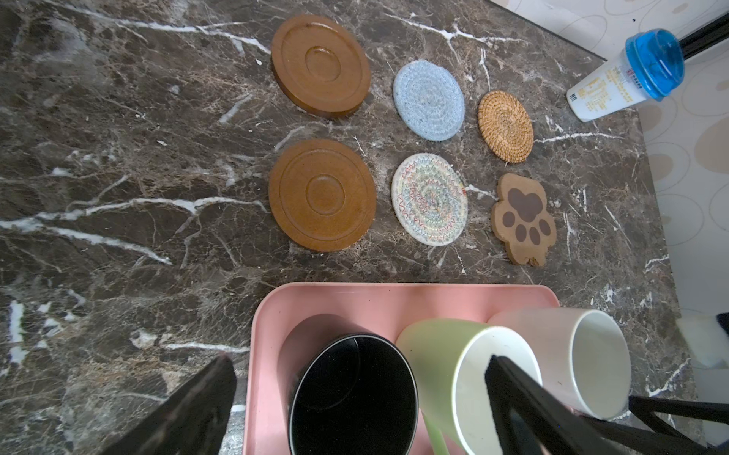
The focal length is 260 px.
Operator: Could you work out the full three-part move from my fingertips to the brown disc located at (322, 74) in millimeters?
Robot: Using the gripper's own axes, the move from the fingertips to the brown disc located at (322, 74) is 42 mm to the left, 101 mm up and 259 mm forward.
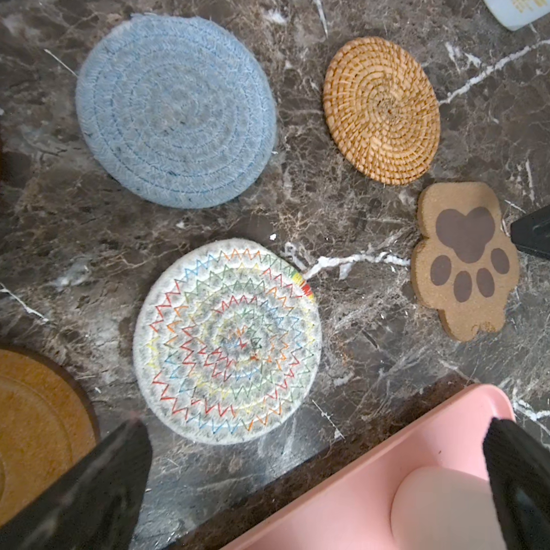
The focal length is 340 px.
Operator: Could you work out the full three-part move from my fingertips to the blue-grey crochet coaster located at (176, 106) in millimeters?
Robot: Using the gripper's own axes, the move from the fingertips to the blue-grey crochet coaster located at (176, 106) is 80 mm to the left, 67 mm up and 142 mm forward.
